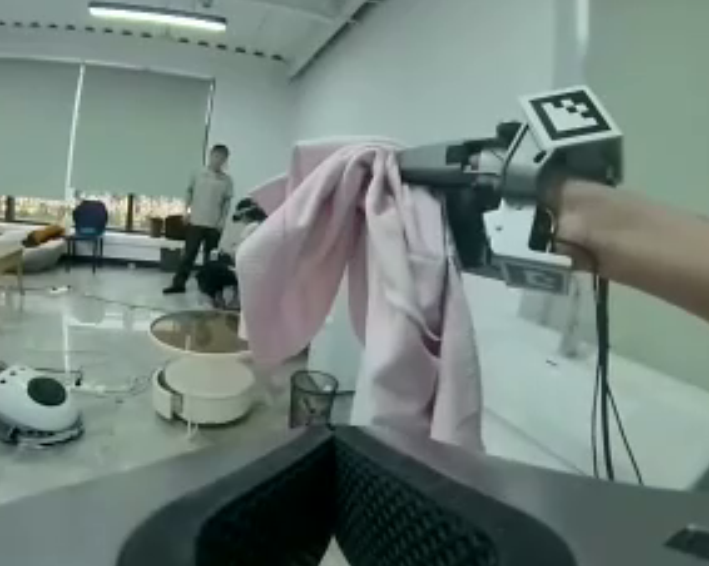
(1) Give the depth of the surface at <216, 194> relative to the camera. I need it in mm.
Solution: Maybe 3742 mm.
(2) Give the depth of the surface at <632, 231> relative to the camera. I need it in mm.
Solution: Maybe 237 mm.
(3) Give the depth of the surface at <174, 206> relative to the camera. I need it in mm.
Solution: Maybe 4685 mm.
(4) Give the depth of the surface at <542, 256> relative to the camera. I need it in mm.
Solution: Maybe 258 mm.
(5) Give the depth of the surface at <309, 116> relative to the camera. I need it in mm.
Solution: Maybe 4028 mm.
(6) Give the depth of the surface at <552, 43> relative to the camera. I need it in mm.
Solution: Maybe 1179 mm.
